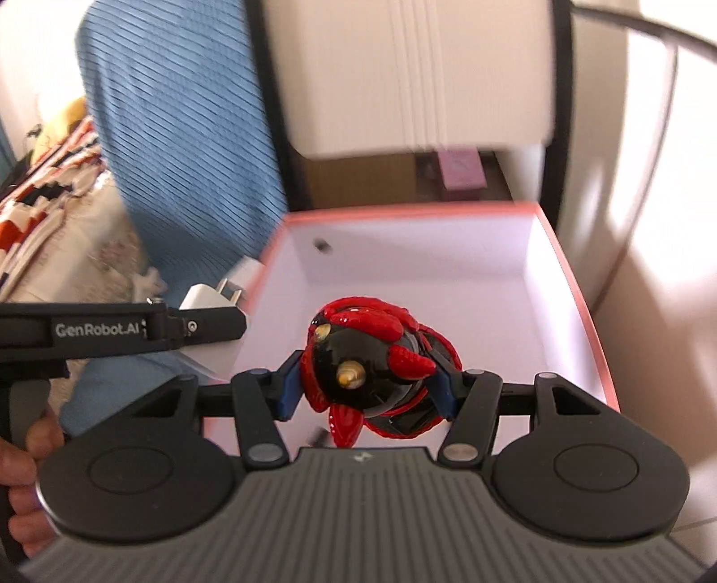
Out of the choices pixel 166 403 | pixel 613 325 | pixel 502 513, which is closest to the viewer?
pixel 502 513

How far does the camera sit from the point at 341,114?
12.77 inches

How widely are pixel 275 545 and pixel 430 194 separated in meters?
1.232

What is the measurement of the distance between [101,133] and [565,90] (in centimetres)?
67.7

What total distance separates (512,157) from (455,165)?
217 millimetres

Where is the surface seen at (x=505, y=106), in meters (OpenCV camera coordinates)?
(0.149, -0.180, 0.295)

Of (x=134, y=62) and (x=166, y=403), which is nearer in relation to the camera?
(x=166, y=403)

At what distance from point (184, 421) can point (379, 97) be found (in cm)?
33.3

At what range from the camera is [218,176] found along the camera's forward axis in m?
0.417

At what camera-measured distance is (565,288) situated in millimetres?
272

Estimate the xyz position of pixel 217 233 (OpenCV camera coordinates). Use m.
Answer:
(-0.232, -0.069, 0.486)

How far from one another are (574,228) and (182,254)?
686 mm

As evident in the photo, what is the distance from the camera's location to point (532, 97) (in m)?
0.282

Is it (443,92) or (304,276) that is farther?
(304,276)

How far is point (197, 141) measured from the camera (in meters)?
0.388

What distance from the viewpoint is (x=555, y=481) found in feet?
0.144

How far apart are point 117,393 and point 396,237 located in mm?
453

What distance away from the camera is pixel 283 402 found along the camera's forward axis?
0.286 ft

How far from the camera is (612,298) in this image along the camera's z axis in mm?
373

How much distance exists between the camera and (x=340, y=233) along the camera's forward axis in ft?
1.288

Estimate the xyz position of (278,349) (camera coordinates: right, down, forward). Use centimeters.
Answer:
(-9.1, 7.7, 34.1)

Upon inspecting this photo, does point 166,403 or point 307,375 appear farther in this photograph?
point 307,375

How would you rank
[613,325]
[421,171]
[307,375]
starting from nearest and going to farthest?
[307,375]
[613,325]
[421,171]
